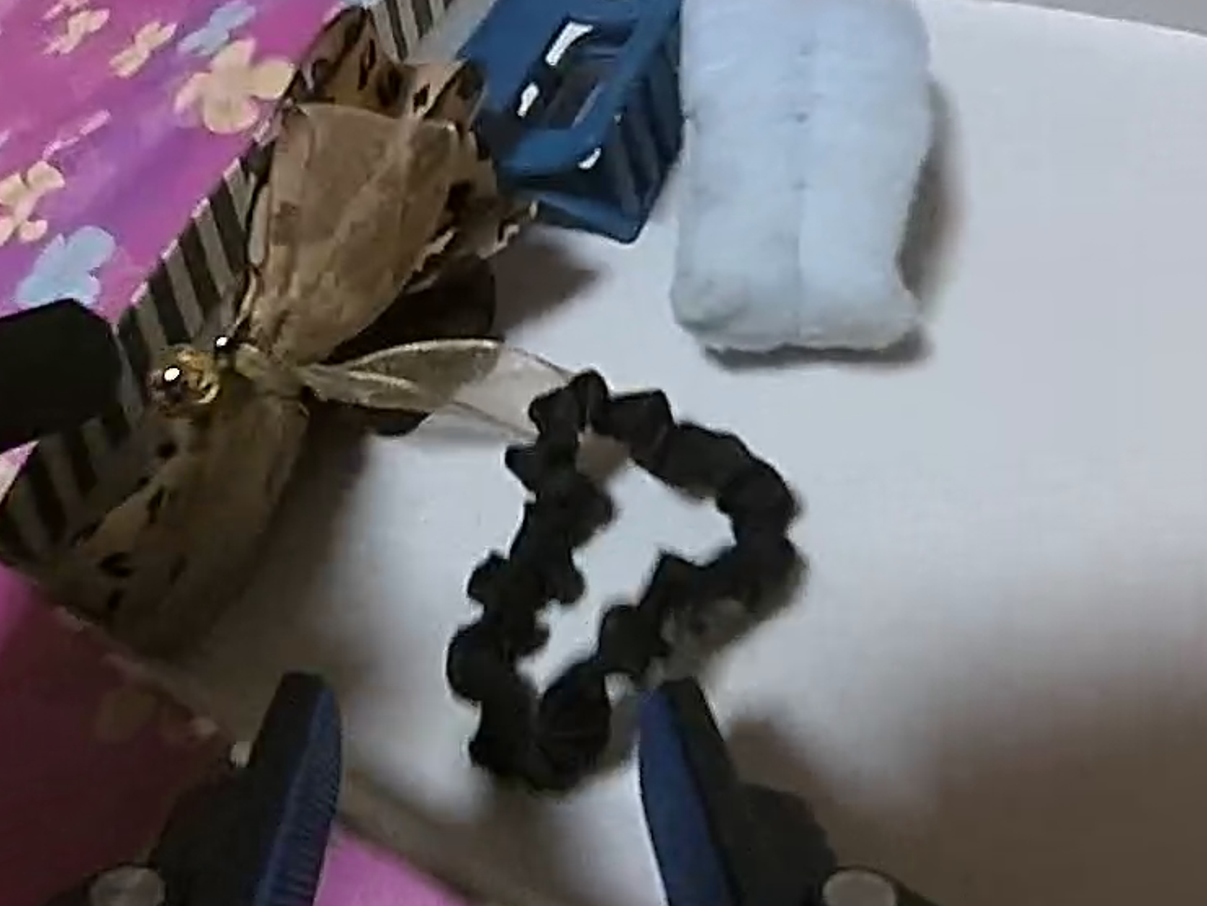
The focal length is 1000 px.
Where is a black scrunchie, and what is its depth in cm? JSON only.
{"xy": [544, 742], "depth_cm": 14.3}
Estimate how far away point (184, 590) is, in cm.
18.6
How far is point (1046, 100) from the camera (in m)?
0.180
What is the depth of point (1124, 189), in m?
0.162
